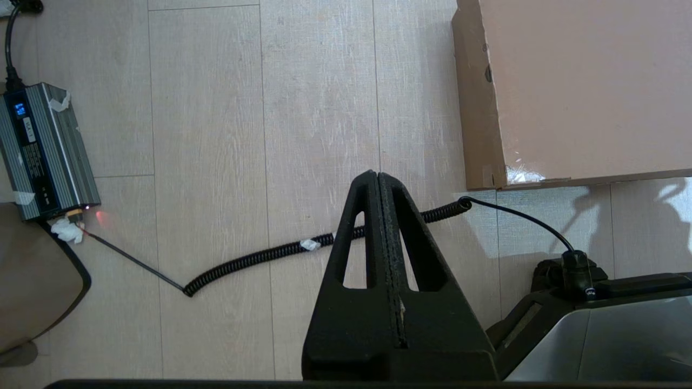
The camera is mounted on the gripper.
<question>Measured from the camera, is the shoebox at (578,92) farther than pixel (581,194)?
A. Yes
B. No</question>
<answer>B</answer>
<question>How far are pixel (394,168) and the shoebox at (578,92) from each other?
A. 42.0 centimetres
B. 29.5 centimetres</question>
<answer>B</answer>
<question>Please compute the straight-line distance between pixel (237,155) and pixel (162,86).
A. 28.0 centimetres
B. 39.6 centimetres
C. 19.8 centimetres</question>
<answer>C</answer>
